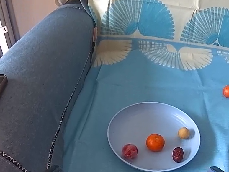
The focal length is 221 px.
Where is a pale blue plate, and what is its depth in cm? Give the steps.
Pixel: (130, 112)
Edges: (107, 137), (200, 137)
Size in pixels = 200 - 107 = 93 px
Actual size ≈ 19.9 cm
Distance = focal length · actual size / size in pixels = 221 · 19.9 / 93 = 47.3 cm
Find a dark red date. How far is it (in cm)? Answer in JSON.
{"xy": [177, 154], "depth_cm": 43.1}
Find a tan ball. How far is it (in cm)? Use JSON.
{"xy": [184, 133], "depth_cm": 47.0}
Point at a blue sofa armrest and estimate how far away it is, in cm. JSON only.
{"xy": [39, 65], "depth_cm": 42.6}
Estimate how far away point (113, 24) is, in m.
0.73
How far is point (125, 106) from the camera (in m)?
0.55
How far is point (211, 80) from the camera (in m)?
0.66
